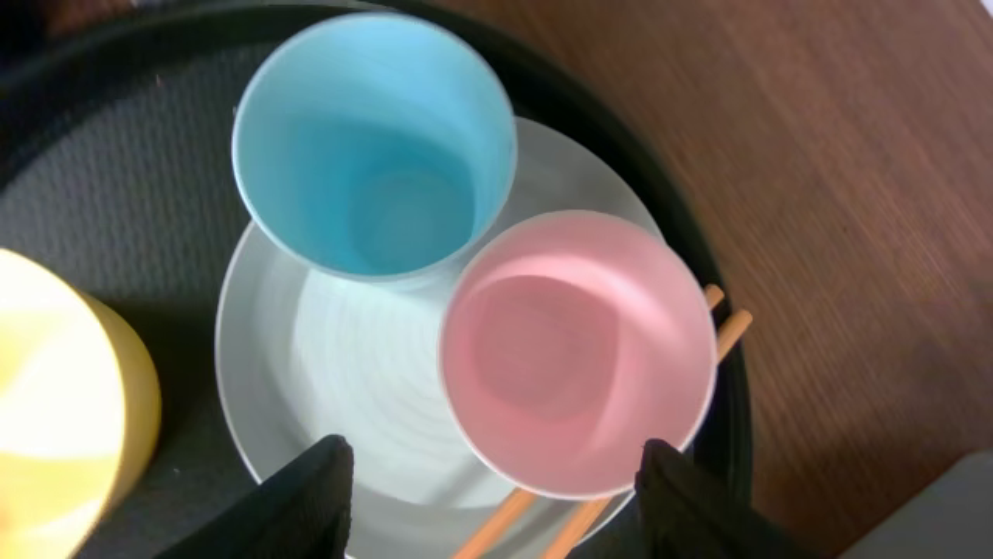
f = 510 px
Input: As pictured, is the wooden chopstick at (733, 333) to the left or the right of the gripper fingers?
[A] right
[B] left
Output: [A] right
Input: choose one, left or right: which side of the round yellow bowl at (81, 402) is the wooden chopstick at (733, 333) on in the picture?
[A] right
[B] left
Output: [A] right
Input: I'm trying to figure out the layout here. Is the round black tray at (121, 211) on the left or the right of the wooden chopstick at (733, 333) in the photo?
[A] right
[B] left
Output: [B] left
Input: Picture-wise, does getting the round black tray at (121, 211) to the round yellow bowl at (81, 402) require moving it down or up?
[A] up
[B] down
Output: [B] down
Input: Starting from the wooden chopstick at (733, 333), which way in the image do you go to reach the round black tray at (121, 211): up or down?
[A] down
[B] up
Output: [B] up
